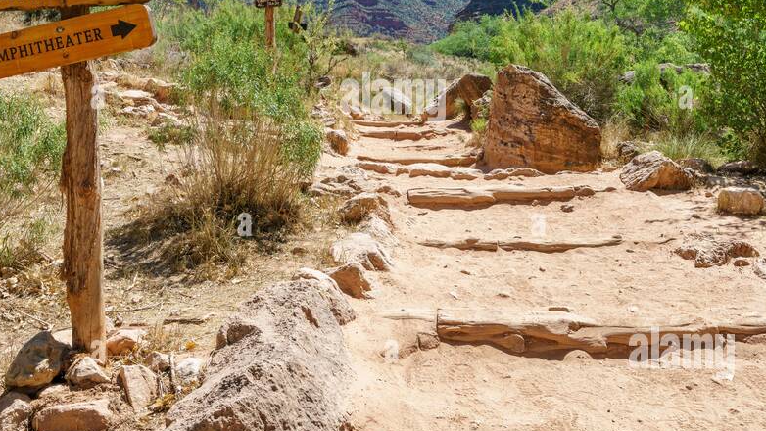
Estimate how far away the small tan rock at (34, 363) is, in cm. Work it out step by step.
Edges: (9, 389), (69, 329)
Physical size ~ 35.8 cm
Apparent size = sqrt((69 - 9)**2 + (389 - 329)**2) = 85 px
Focal length ~ 600 px
Distance = focal length * physical size / apparent size = 600 * 35.8 / 85 = 252.7 cm
